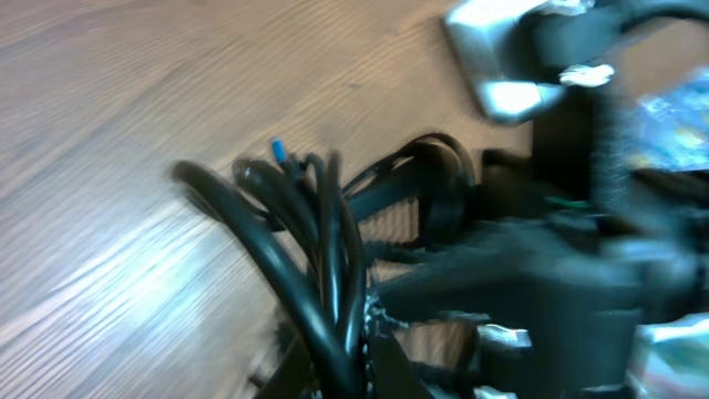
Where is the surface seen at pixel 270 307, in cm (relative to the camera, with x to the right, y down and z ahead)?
(-8.7, 11.0, 36.8)

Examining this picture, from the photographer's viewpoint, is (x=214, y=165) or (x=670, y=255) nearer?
(x=670, y=255)

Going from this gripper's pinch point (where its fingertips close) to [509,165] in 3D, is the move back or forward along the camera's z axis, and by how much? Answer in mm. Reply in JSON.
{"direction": "forward", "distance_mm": 58}

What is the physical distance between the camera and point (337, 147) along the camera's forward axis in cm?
47.7

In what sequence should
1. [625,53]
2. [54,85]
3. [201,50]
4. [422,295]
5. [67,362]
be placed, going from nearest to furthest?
[422,295], [67,362], [54,85], [201,50], [625,53]

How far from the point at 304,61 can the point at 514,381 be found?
0.491 m

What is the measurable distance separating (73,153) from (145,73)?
0.119 metres

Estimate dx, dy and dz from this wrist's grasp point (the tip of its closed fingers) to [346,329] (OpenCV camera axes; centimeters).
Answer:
(-0.1, -0.4, -1.3)

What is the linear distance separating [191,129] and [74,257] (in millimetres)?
168

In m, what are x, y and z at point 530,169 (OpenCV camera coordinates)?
(0.067, -0.012, 0.138)

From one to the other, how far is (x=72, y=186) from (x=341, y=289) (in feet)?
1.163

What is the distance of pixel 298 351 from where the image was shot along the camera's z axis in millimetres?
69

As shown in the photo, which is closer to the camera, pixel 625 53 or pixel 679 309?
pixel 679 309

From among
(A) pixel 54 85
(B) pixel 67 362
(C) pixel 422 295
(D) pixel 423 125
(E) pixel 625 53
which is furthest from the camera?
(E) pixel 625 53

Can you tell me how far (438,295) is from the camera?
101 millimetres

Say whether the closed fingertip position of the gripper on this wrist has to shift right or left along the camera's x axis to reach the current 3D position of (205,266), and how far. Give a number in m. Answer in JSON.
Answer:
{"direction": "left", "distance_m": 0.148}

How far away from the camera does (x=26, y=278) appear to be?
29.2cm

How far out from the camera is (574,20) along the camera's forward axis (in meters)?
0.093

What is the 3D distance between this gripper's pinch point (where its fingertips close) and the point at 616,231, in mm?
77

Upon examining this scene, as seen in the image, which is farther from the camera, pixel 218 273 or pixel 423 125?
pixel 423 125

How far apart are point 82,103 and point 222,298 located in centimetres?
24.2

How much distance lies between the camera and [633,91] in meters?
0.740

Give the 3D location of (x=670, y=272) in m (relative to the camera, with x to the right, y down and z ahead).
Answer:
(0.094, 0.022, 0.107)

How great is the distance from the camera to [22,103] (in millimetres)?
337

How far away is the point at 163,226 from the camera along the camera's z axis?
0.351m

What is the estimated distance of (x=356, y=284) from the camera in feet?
0.300

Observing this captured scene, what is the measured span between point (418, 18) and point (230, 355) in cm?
62.9
